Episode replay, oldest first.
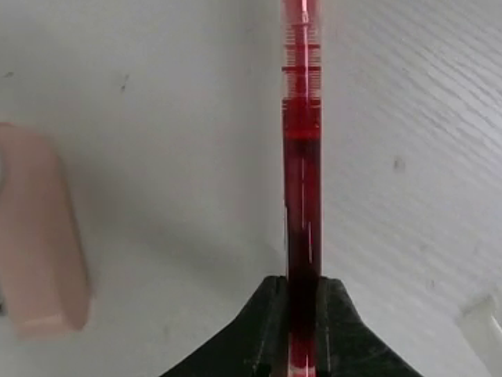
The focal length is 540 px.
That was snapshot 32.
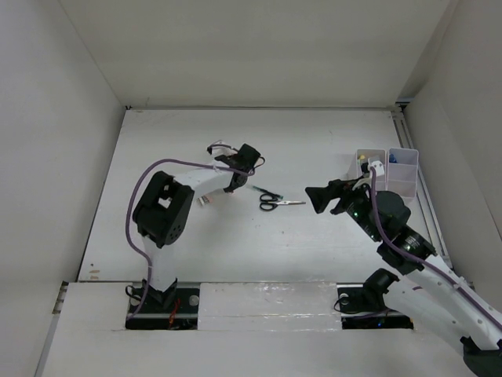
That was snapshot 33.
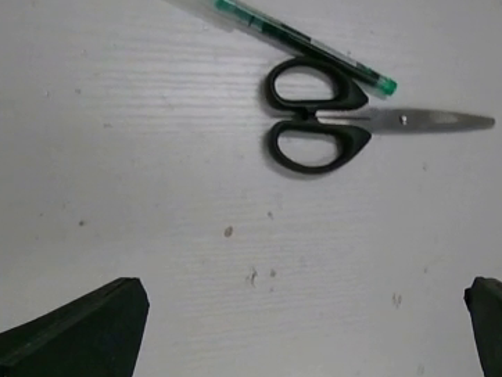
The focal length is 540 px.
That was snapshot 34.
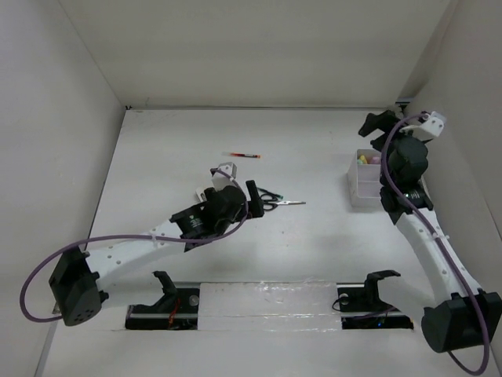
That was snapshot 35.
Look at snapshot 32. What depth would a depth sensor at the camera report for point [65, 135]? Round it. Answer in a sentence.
It's about 18 centimeters away.
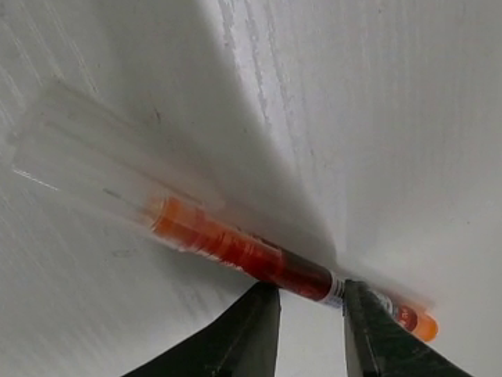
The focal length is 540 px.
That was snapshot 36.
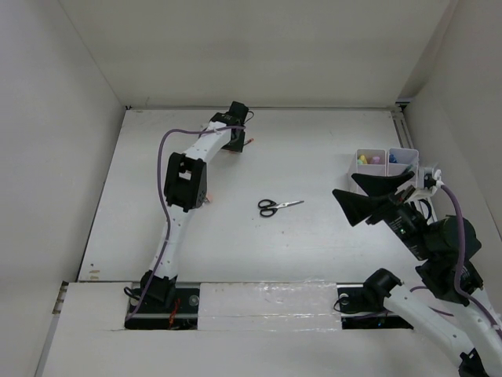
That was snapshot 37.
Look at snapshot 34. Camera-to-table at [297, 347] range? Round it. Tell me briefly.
Roughly 29 centimeters.
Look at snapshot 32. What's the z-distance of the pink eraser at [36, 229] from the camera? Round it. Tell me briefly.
16 centimeters from the camera.
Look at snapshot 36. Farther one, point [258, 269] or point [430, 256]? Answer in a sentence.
I think point [430, 256].
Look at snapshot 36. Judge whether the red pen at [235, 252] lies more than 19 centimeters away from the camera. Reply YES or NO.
NO
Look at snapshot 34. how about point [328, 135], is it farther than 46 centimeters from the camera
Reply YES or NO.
NO
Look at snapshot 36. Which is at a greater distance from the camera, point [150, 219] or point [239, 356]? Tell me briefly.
Looks like point [150, 219].
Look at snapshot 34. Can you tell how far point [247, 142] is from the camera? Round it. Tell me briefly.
Roughly 30 centimeters from the viewpoint.
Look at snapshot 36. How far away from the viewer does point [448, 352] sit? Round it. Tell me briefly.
Roughly 20 centimeters from the viewpoint.
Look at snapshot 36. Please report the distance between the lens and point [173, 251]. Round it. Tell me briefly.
About 13 centimeters.
